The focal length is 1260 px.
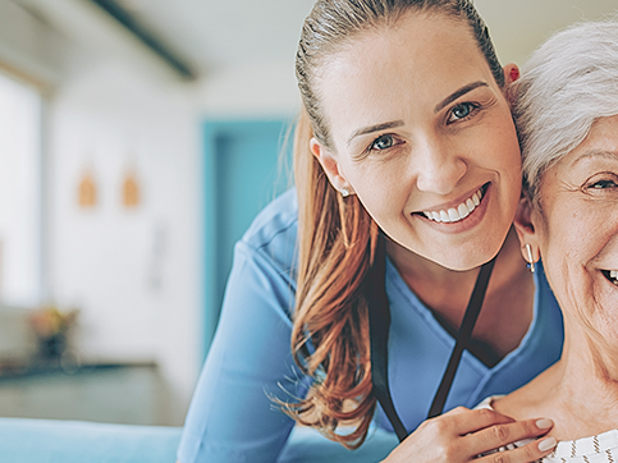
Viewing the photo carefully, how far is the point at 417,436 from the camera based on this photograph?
1.18m

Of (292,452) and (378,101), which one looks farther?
(292,452)

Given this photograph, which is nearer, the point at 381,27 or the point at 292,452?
the point at 381,27

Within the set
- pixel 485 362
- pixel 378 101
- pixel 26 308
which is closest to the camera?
pixel 378 101

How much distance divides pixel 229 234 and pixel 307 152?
217 inches

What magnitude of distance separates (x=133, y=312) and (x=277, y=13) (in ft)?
15.1

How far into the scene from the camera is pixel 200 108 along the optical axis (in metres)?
6.52

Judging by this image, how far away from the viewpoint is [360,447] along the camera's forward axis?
136 centimetres

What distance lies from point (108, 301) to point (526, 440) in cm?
572

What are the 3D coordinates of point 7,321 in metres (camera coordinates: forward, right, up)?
(6.15, -1.44, -0.43)

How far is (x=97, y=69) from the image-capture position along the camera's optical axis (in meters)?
6.76

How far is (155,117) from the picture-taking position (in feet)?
21.9

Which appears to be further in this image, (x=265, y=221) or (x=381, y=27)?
(x=265, y=221)

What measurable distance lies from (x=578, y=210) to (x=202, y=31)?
3749mm

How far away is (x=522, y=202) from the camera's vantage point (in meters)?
1.15

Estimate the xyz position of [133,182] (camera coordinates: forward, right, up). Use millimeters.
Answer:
(6691, -912, 258)

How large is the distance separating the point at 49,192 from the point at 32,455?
5.49 meters

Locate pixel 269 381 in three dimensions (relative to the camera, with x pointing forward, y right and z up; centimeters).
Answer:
(130, -4, -15)

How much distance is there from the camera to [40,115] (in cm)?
678

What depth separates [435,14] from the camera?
3.58ft

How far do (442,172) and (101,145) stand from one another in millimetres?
5844

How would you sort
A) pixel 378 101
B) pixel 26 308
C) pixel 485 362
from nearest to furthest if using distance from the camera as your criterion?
pixel 378 101 < pixel 485 362 < pixel 26 308

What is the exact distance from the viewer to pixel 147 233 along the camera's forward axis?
672 centimetres
